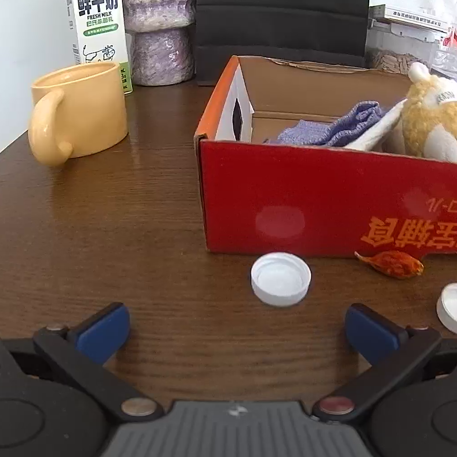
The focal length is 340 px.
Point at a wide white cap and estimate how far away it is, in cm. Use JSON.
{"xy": [279, 275], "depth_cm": 16.7}
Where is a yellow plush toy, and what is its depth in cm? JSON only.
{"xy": [447, 124], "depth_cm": 13.5}
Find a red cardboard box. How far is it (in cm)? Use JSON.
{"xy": [267, 198], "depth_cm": 16.2}
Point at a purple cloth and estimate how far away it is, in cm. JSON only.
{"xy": [365, 114], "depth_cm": 19.8}
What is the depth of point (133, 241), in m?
0.201
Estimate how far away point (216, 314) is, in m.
0.160
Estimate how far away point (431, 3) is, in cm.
43.1
